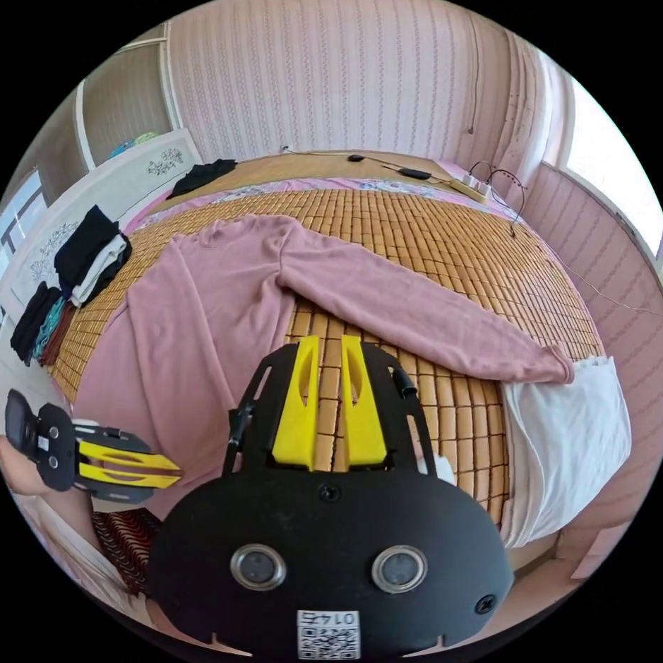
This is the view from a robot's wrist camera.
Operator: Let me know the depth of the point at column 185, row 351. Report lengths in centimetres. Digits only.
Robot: 26.0
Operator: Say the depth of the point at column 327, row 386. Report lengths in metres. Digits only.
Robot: 0.249
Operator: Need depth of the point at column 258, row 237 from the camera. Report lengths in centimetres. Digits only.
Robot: 44.4
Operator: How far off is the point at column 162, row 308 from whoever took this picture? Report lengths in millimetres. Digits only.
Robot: 311
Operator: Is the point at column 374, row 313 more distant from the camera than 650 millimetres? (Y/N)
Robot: N
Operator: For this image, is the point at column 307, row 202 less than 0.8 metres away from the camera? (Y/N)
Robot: Y
